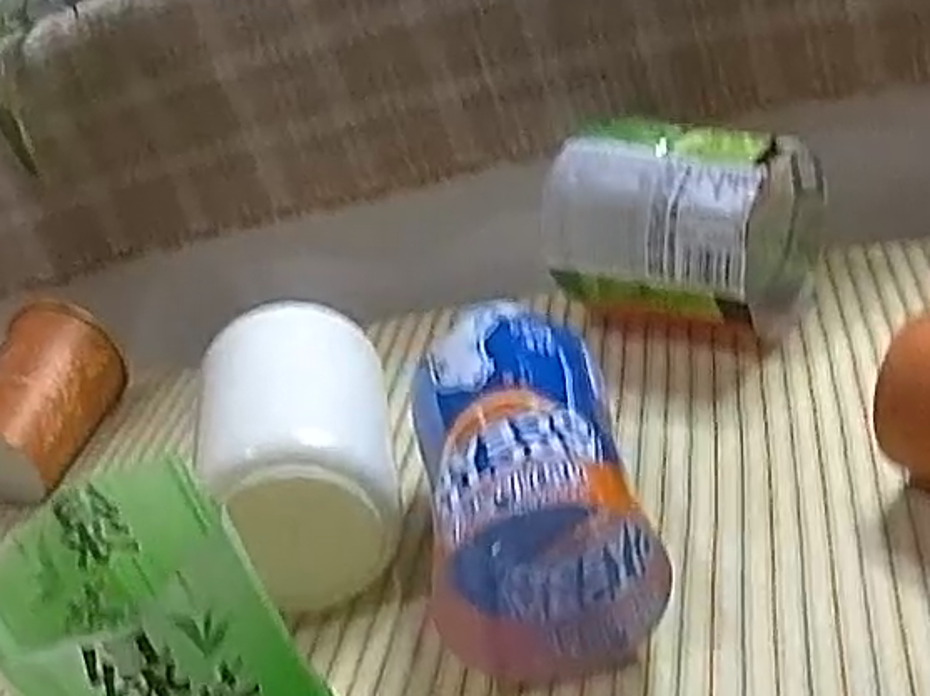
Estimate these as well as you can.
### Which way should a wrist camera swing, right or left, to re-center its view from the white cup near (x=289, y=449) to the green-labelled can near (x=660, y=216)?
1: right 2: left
1: right

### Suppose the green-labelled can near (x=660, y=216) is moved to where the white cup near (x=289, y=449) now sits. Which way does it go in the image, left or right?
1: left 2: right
1: left

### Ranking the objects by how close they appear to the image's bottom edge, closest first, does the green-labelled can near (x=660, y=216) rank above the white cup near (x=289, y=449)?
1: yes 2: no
2: no

